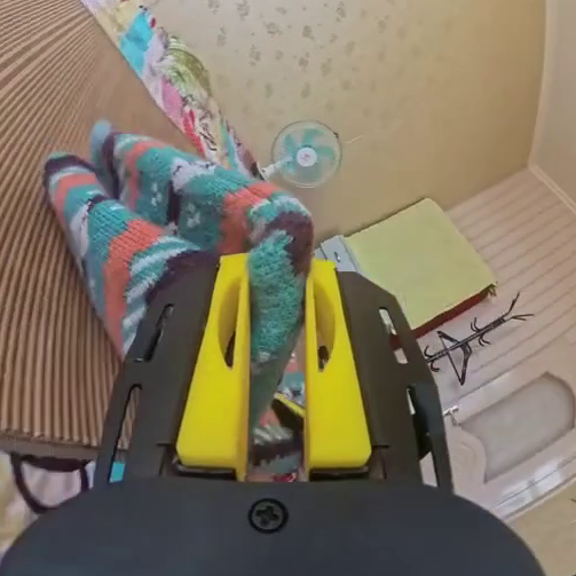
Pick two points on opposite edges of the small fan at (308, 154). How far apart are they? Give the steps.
True size ≈ 43.1 cm
Edges: (273, 145), (339, 162)
Size in the image = √((339 - 273)² + (162 - 145)²) = 68 px
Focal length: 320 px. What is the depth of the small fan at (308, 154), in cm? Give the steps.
Distance = focal length · true size / size in the image = 320 · 43.1 / 68 = 202.8 cm
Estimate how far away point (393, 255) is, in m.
2.975
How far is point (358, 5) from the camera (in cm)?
157.5
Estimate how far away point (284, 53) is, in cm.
174.3
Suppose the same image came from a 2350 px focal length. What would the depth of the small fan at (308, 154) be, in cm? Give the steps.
Distance = focal length · true size / size in the image = 2350 · 43.1 / 68 = 1489.5 cm
